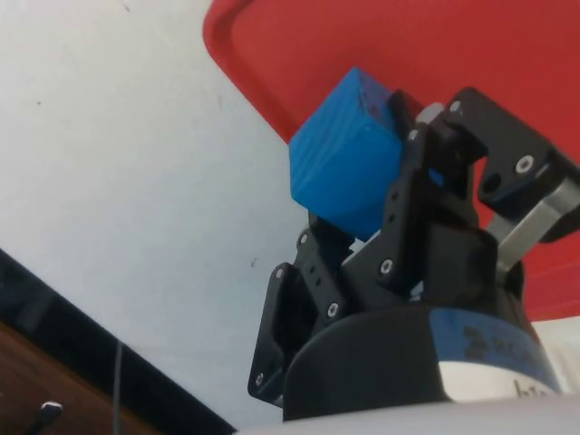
is the spot at pixel [527, 296] nearer to camera compared to the spot at pixel [202, 59]
Answer: no
Tell me how far into the scene the spot at pixel [150, 257] sits, measured from the camera.
Answer: 528 mm
camera to the spot at pixel [64, 159] distance pls
Answer: 451 mm
Guess how far the spot at pixel [21, 156] is from the lens.
Answer: 454 mm
Compute the norm of the vector from the spot at pixel [191, 204] to the spot at pixel [21, 156].
Answer: 142 mm
